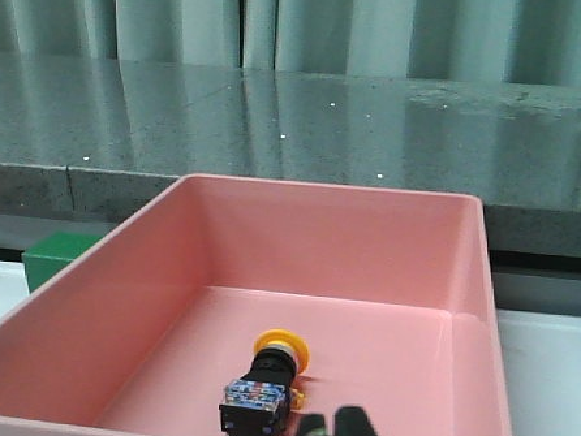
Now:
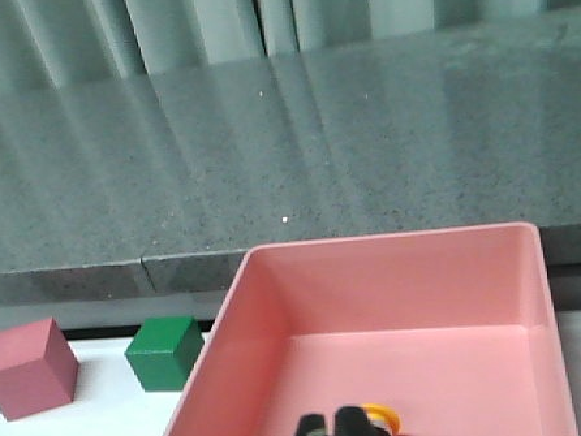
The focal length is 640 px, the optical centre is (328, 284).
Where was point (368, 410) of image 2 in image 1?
[277, 336]
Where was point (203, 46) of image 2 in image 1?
[181, 46]
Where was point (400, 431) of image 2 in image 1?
[308, 371]
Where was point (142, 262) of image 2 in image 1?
[67, 170]
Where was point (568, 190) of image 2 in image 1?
[514, 185]
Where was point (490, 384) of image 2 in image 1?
[408, 350]
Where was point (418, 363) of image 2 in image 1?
[338, 324]
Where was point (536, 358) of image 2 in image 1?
[459, 327]
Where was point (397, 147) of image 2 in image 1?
[354, 138]
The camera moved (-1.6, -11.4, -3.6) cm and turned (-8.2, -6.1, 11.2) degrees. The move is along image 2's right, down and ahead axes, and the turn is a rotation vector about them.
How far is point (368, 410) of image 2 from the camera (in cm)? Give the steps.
Same point in image 1: (277, 336)
Lens distortion: small
Corrected for the turn = (277, 336) rotated by (8.2, 6.1, -11.2) degrees = (347, 247)
Shift in y = 247 - 410 = -163 px
Pixels from centre = 247 - 284 = -37 px
Depth = (focal length · move down - pixels from centre · move ahead) / shift = (640 · (-11.4) - (-37) · (-3.6)) / (-163) = (-7296 - 133.2) / (-163) = -7429.2 / (-163) = 45.6 cm
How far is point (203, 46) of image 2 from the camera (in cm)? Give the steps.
Same point in image 1: (181, 46)
Lens distortion: small
Corrected for the turn = (181, 46) rotated by (8.2, 6.1, -11.2) degrees = (190, -29)
Shift in y = -29 - 46 = -75 px
Pixels from centre = -29 - 284 = -313 px
Depth = (focal length · move down - pixels from centre · move ahead) / shift = (640 · (-11.4) - (-313) · (-3.6)) / (-75) = (-7296 - 1126.8) / (-75) = -8422.8 / (-75) = 112.3 cm
